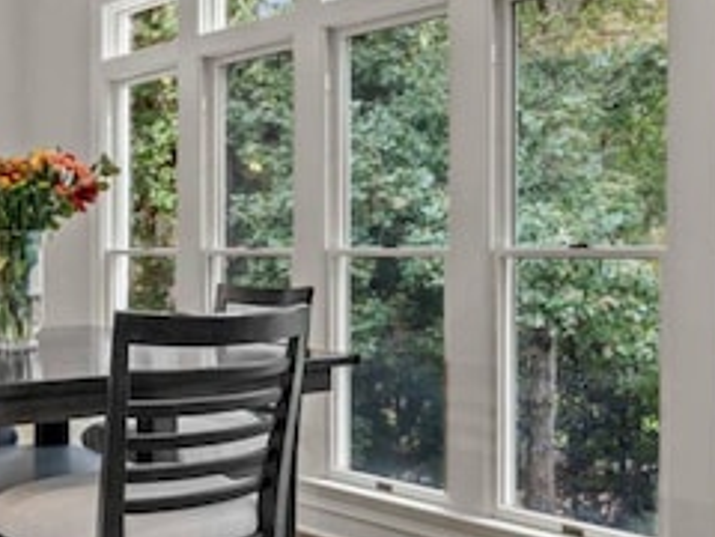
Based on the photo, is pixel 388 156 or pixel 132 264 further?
pixel 132 264

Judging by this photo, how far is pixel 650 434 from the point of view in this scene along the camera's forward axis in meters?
3.66

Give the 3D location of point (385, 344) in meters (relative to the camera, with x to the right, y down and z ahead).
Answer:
(0.11, 0.30, 4.57)

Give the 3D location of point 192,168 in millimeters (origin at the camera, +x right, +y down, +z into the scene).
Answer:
(-784, -474, 5392)

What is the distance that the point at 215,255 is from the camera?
5.34m

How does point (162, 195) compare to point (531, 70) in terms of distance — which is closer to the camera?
point (531, 70)

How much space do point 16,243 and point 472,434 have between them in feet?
5.90

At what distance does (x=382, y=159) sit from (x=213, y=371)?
2.51 metres

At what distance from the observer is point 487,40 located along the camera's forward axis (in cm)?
403

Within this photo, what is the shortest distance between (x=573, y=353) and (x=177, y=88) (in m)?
2.58

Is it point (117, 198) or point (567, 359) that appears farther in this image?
point (117, 198)

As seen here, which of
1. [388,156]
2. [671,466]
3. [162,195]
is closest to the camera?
[671,466]

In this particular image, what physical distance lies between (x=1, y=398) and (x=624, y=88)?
230cm

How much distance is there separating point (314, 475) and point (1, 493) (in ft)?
7.76

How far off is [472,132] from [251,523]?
6.74 feet

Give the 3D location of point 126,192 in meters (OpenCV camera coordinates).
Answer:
(-1.23, -0.41, 6.05)

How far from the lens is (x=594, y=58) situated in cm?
379

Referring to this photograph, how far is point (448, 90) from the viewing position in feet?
13.8

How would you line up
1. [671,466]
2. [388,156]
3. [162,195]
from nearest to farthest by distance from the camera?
[671,466] → [388,156] → [162,195]

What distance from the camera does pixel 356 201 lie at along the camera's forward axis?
4.69 metres

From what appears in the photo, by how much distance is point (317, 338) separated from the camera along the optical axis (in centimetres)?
476

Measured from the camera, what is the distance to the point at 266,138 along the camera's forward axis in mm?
5071

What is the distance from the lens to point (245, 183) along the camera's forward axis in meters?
5.21
